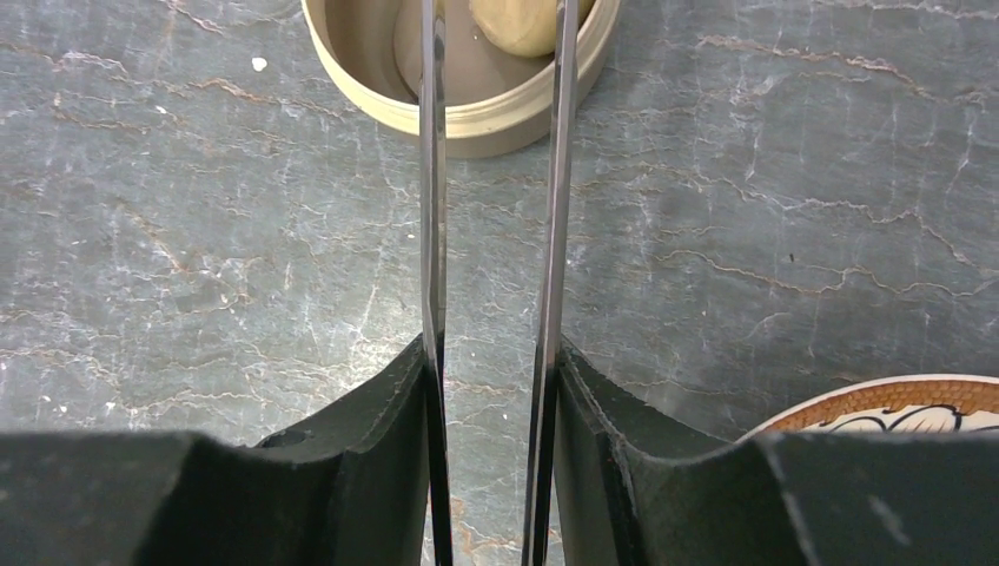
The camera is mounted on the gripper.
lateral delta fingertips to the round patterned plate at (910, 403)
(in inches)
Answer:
right: 5.5
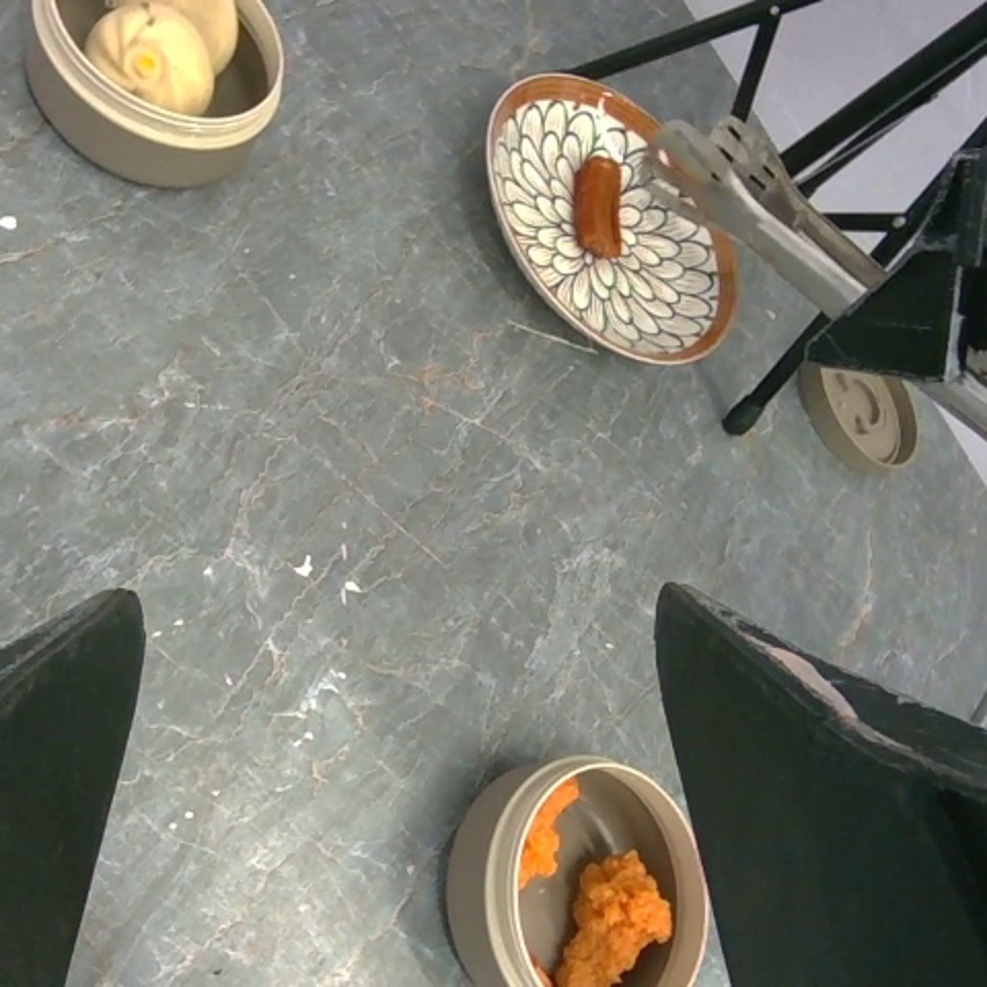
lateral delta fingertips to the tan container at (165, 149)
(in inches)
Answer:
left: 4.2
